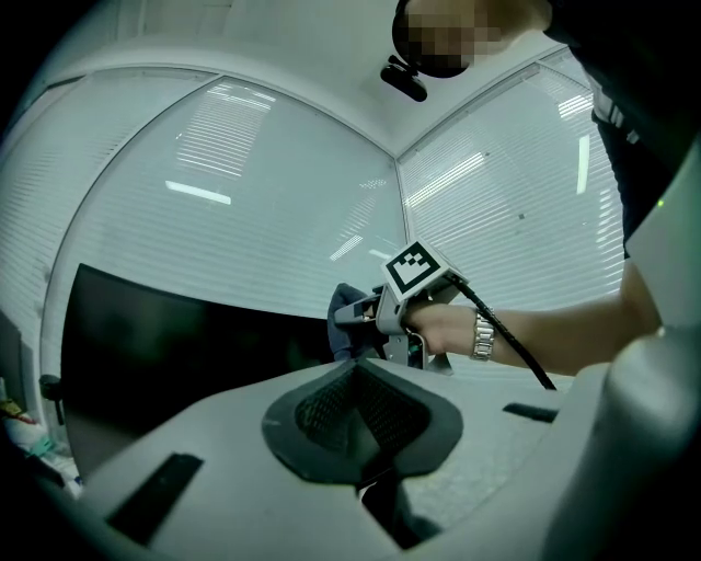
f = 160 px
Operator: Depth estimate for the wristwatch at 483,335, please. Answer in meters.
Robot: 0.137 m
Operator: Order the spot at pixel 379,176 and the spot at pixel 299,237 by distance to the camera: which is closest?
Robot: the spot at pixel 299,237
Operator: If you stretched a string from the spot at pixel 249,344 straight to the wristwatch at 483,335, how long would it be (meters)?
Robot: 0.293 m
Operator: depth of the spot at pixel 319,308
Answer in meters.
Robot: 0.494 m
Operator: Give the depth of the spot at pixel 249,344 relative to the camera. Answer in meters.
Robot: 0.208 m
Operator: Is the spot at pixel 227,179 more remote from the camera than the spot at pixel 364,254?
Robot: nope
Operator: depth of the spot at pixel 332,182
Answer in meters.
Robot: 0.657 m
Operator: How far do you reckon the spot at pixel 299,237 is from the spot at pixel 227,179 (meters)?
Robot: 0.311 m
